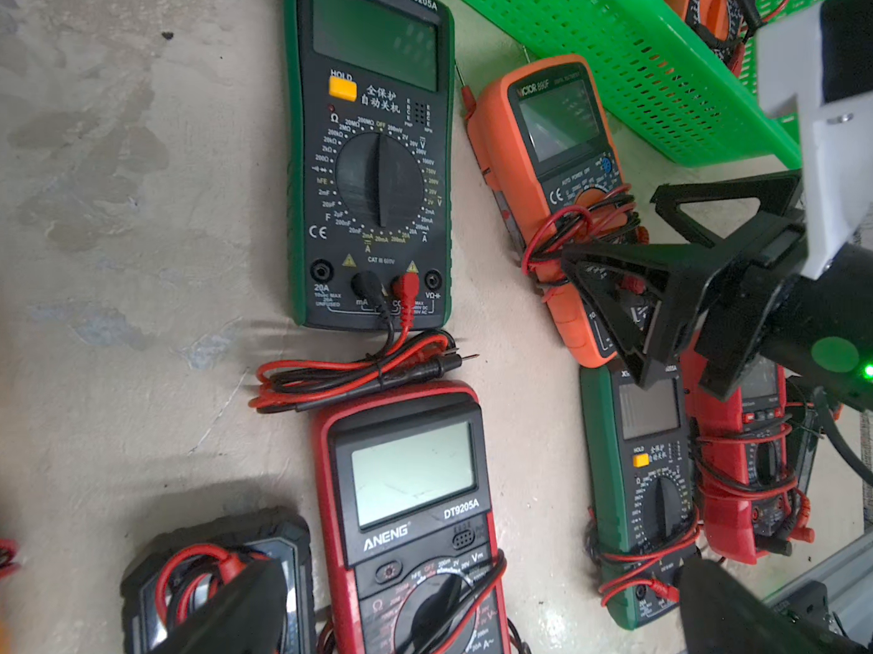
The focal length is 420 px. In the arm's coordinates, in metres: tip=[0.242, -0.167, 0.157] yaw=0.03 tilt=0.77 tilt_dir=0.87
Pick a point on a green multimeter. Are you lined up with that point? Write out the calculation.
Green multimeter: pixel (369, 34)
Where the gripper would land if lowered straight down: (355, 482)
Offset right in the image ≈ 0.004 m
Offset up in the image ≈ 0.198 m
Image right, in the arm's axes = (cos(yaw), sin(yaw)) = (cos(0.03), sin(0.03)) = (1.000, 0.030)
Image up, in the arm's axes = (-sin(yaw), cos(yaw)) = (-0.030, 1.000)
Move = offset right × image right + offset up × image up = 0.004 × (1.000, 0.030) + 0.198 × (-0.030, 1.000) = (-0.002, 0.198) m
Goal = tip + move = (0.242, -0.167) + (-0.002, 0.198) = (0.240, 0.031) m
Distance to move = √((-0.002)² + 0.198²) = 0.198 m
Lined up (within 0.02 m)? 0.198 ≥ 0.02, so no
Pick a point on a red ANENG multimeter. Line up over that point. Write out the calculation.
Red ANENG multimeter: pixel (415, 560)
Where the gripper would land if lowered straight down: (355, 482)
Offset right in the image ≈ 0.029 m
Offset up in the image ≈ -0.039 m
Image right, in the arm's axes = (cos(yaw), sin(yaw)) = (cos(0.03), sin(0.03)) = (1.000, 0.030)
Image up, in the arm's axes = (-sin(yaw), cos(yaw)) = (-0.030, 1.000)
Move = offset right × image right + offset up × image up = 0.029 × (1.000, 0.030) + (-0.039) × (-0.030, 1.000) = (0.030, -0.038) m
Goal = tip + move = (0.242, -0.167) + (0.030, -0.038) = (0.272, -0.205) m
Distance to move = √(0.030² + (-0.038)²) = 0.048 m
Lined up before the move (within 0.02 m)? 0.048 ≥ 0.02, so no
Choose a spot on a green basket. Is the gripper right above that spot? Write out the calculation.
Green basket: pixel (672, 91)
Where the gripper would land if lowered straight down: (355, 482)
Offset right in the image ≈ 0.191 m
Offset up in the image ≈ 0.215 m
Image right, in the arm's axes = (cos(yaw), sin(yaw)) = (cos(0.03), sin(0.03)) = (1.000, 0.030)
Image up, in the arm's axes = (-sin(yaw), cos(yaw)) = (-0.030, 1.000)
Move = offset right × image right + offset up × image up = 0.191 × (1.000, 0.030) + 0.215 × (-0.030, 1.000) = (0.185, 0.221) m
Goal = tip + move = (0.242, -0.167) + (0.185, 0.221) = (0.427, 0.054) m
Distance to move = √(0.185² + 0.221²) = 0.288 m
Lined up (within 0.02 m)? 0.288 ≥ 0.02, so no
